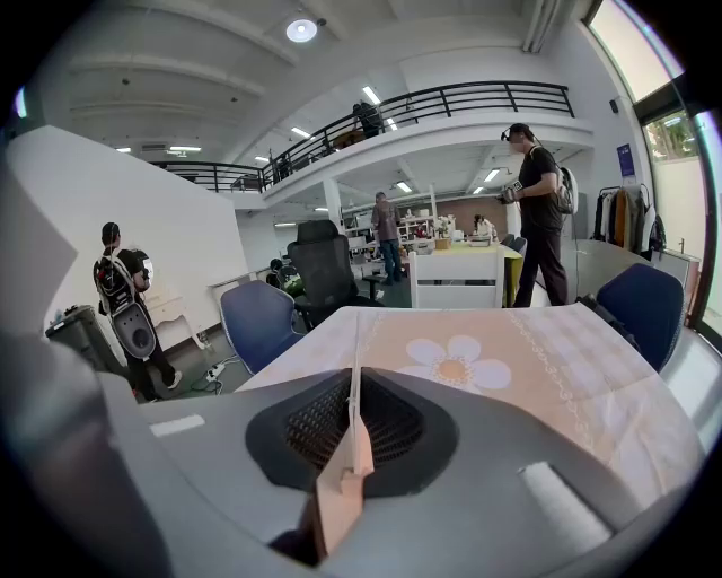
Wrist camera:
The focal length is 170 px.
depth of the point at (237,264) 2.53 m
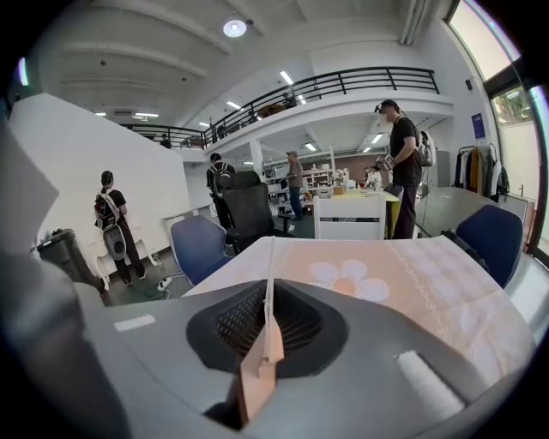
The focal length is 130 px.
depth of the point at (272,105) 3.13 m
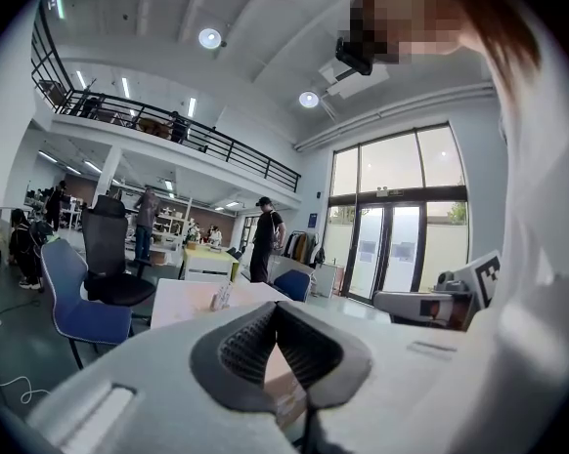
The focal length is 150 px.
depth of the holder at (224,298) 0.53 m
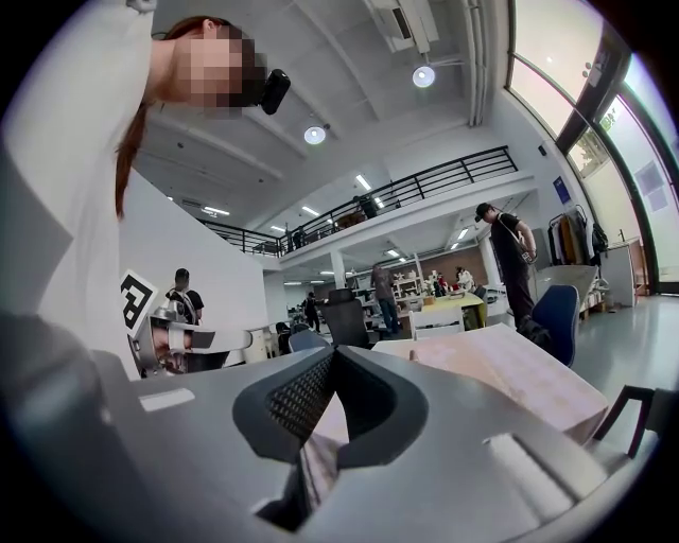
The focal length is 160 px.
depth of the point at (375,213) 4.33 m
